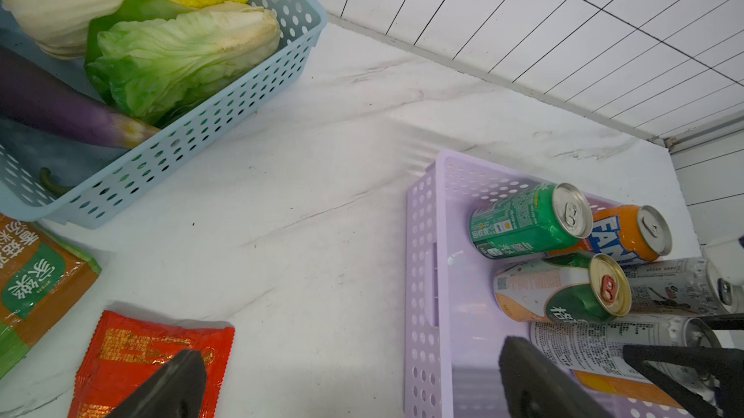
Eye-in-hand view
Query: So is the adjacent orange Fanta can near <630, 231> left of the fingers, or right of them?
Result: right
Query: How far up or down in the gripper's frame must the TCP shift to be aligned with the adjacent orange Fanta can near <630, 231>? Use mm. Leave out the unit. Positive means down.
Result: 94
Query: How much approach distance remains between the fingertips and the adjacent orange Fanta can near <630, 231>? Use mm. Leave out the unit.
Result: 205
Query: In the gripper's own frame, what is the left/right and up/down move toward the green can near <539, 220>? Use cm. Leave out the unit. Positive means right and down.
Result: (20.0, 6.8)
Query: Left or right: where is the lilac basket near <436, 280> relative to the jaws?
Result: right
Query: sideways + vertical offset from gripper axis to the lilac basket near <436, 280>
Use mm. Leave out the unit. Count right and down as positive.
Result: (90, 98)
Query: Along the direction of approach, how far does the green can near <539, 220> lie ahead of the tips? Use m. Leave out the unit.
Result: 0.185
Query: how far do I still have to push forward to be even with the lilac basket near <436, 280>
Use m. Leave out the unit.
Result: 0.139
